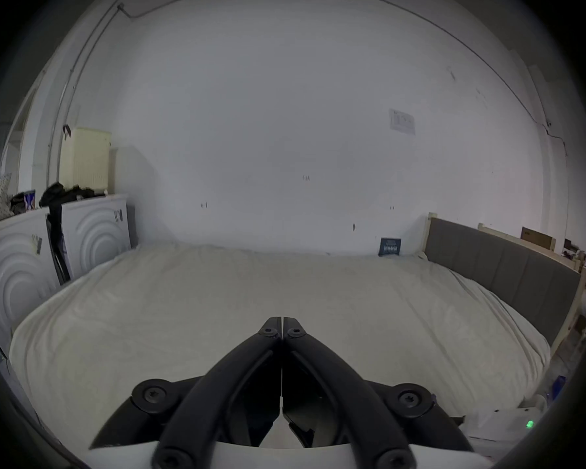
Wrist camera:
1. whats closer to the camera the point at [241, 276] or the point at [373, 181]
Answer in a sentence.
When the point at [241, 276] and the point at [373, 181] are compared by distance to the camera, the closer is the point at [241, 276].
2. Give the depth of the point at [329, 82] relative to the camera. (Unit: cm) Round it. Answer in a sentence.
The estimated depth of the point at [329, 82] from the camera is 96 centimetres.
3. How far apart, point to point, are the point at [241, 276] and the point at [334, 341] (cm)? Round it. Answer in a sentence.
Measured point to point, the point at [241, 276] and the point at [334, 341] are 47 centimetres apart.
